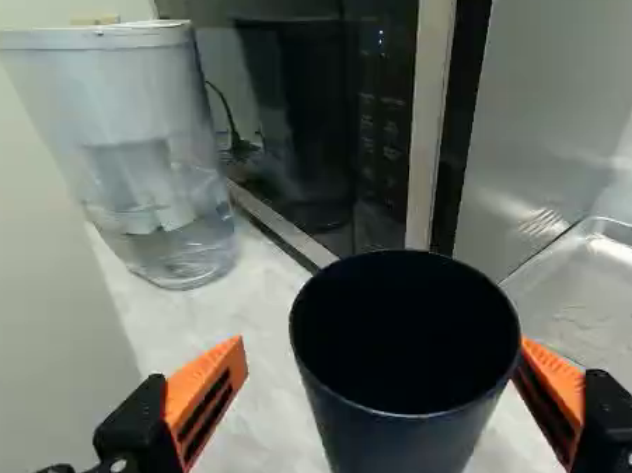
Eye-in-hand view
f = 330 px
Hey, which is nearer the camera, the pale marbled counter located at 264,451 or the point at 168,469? the point at 168,469
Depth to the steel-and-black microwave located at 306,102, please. 288 millimetres
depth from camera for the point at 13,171 682 millimetres
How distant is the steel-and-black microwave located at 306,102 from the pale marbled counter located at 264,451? 275 millimetres
